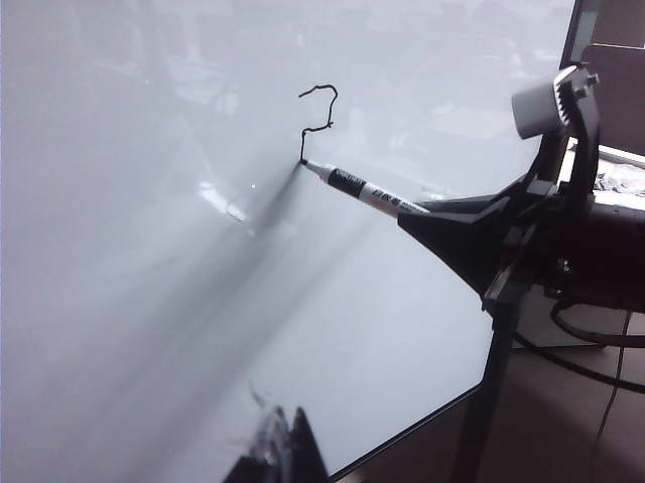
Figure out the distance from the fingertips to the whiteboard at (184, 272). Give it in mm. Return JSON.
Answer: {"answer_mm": 252}
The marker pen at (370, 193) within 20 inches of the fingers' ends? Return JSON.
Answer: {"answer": true}
